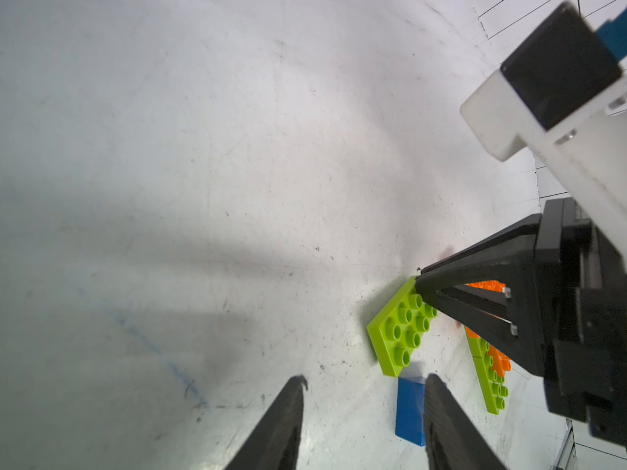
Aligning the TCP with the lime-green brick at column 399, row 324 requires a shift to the right.
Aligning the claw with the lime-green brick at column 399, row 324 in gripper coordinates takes 3.1 centimetres right and 3.1 centimetres down.
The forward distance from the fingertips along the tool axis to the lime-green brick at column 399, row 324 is 6.0 centimetres.
